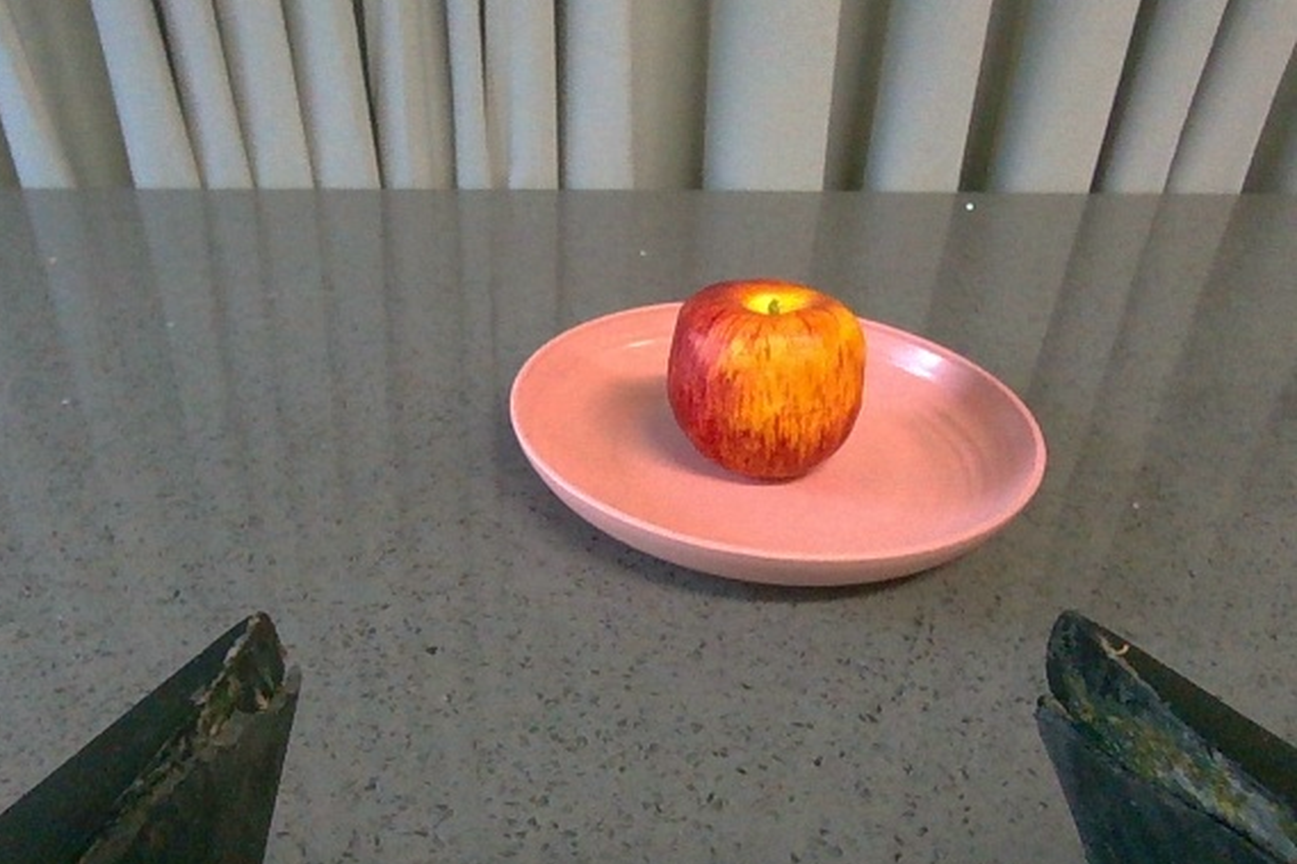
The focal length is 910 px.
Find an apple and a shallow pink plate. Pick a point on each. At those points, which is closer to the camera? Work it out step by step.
Apple: at (767, 354), depth ≈ 30.2 cm
Shallow pink plate: at (940, 466), depth ≈ 33.9 cm
Comparison: 30.2 < 33.9
Closer to the camera: apple
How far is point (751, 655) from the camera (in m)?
0.26
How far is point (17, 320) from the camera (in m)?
0.48
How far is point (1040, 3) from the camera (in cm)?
65.1
